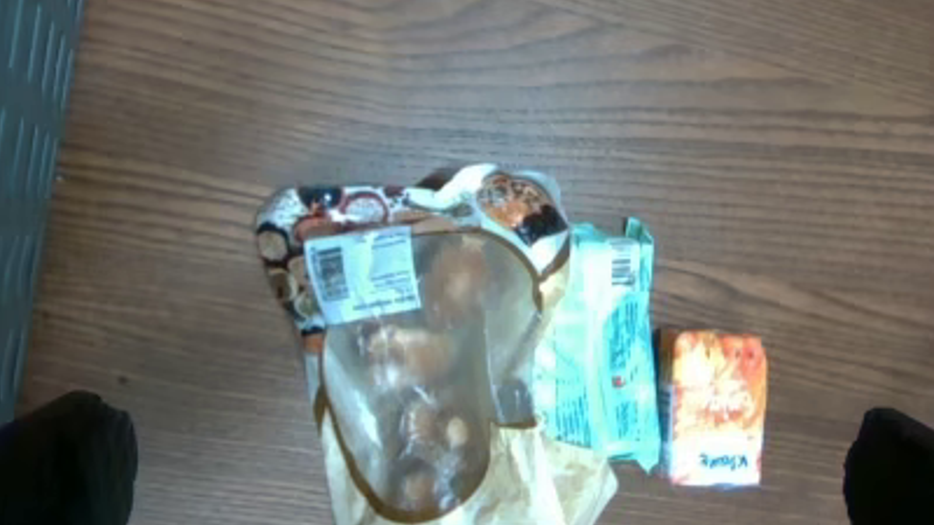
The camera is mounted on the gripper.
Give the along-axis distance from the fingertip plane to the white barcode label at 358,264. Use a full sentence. Projected onto the approach axis, the distance from the fingertips to the white barcode label at 358,264 comes to 21.7 cm.
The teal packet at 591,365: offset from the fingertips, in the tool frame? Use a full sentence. In the gripper's frame, the offset from the fingertips to the teal packet at 591,365 is 5.2 cm to the right, 17.8 cm down and 22.3 cm forward.
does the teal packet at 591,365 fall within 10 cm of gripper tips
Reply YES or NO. NO
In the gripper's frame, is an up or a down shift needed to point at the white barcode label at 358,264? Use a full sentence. In the gripper frame, the vertical direction toward the white barcode label at 358,264 is down.
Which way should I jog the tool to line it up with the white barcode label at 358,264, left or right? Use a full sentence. In the photo, the white barcode label at 358,264 is found to the left of the gripper.
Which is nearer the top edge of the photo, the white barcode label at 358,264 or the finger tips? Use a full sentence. The white barcode label at 358,264 is closer to the top edge than the finger tips.
